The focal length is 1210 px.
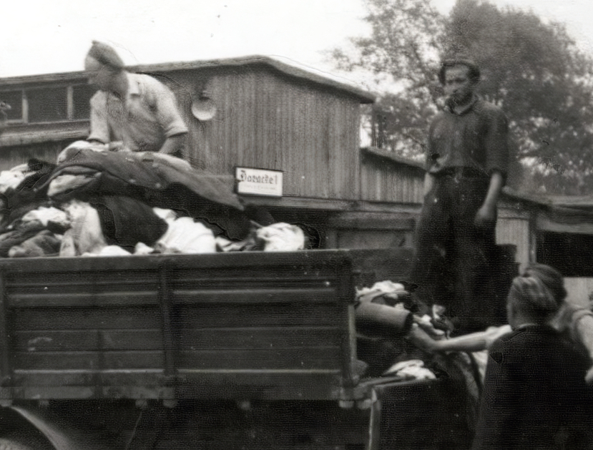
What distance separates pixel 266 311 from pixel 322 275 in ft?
1.02

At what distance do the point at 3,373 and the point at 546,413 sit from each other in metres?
2.47

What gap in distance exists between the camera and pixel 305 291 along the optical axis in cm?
509

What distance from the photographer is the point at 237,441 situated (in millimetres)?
5437

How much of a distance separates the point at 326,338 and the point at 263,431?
60 cm

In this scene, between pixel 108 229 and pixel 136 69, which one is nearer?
pixel 108 229

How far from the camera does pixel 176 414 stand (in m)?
5.51

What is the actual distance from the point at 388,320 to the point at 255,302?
2.24ft

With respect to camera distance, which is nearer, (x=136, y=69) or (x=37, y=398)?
(x=37, y=398)

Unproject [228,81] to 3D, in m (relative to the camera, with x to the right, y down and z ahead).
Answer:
(-0.45, -0.94, 7.90)

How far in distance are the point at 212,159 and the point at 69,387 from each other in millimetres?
2692

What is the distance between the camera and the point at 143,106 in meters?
6.88

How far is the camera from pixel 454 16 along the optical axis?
601 cm

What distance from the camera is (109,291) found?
5405mm

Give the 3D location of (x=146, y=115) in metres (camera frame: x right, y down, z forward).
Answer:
(-0.86, -0.63, 6.89)

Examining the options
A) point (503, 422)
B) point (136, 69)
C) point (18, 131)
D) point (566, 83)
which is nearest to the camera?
point (503, 422)

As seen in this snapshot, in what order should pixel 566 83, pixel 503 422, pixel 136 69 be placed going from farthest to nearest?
1. pixel 136 69
2. pixel 566 83
3. pixel 503 422

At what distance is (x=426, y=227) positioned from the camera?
19.8 ft

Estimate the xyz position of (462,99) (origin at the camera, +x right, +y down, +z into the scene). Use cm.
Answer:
(81, -61, 589)

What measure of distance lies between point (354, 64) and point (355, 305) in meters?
2.09

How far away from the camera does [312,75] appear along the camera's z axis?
293 inches

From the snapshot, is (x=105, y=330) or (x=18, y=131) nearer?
(x=105, y=330)

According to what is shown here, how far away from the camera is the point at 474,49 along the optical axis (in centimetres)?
602
